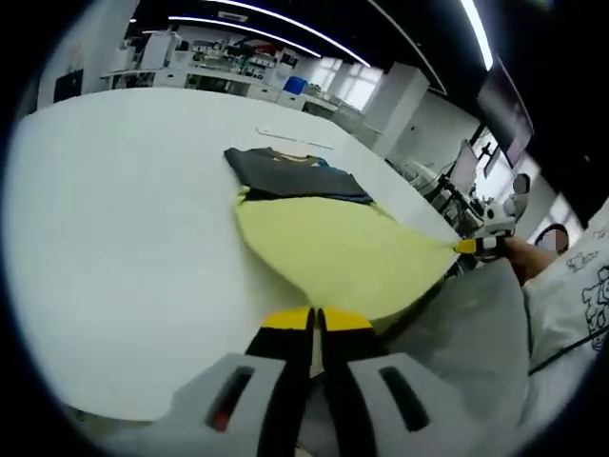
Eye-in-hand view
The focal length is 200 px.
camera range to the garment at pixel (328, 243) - 11.3 inches
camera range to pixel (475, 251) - 12.3 inches
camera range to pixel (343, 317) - 3.9 inches
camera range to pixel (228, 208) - 10.6 inches
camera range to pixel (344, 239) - 12.0 inches
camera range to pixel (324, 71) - 220.8 inches
